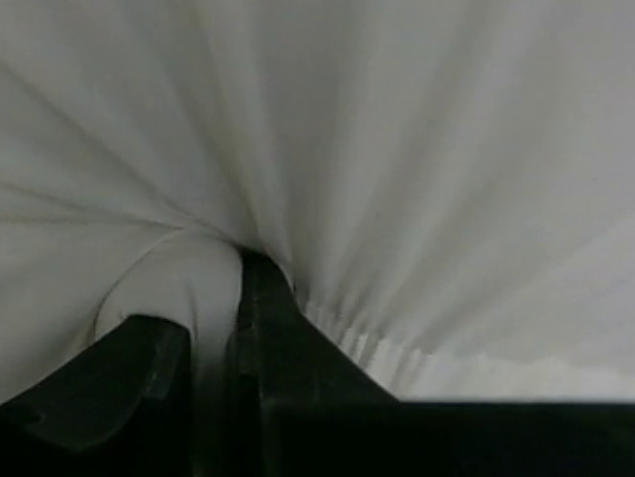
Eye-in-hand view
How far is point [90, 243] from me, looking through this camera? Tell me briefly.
Approximately 19.0 centimetres.
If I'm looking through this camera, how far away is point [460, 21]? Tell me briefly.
Around 19.6 centimetres.
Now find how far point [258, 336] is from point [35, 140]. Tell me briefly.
Best guess: 11.4 centimetres.
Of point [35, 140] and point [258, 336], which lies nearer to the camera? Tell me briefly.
Point [258, 336] sits closer.
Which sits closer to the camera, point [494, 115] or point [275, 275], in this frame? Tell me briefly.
Looks like point [275, 275].
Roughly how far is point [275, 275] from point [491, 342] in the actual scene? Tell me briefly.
approx 10.3 centimetres
